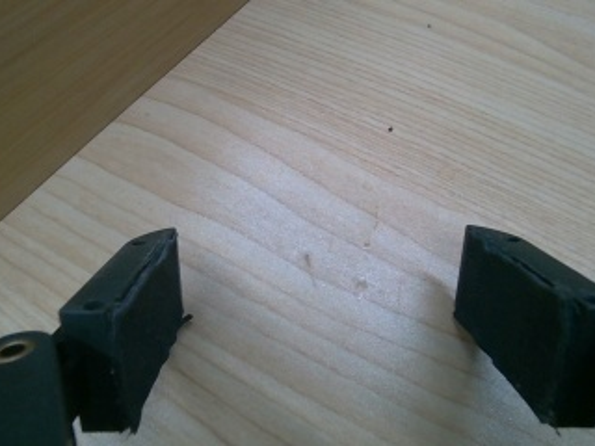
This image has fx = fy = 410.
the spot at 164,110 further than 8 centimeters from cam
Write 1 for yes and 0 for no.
1

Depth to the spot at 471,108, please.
Around 14.2 centimeters.

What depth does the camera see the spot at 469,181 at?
12.6 centimeters, roughly.

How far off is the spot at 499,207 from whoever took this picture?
Its depth is about 12.1 centimeters.

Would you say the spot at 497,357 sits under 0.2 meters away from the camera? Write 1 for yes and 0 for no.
1

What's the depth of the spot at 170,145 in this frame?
Depth: 13.0 centimeters.

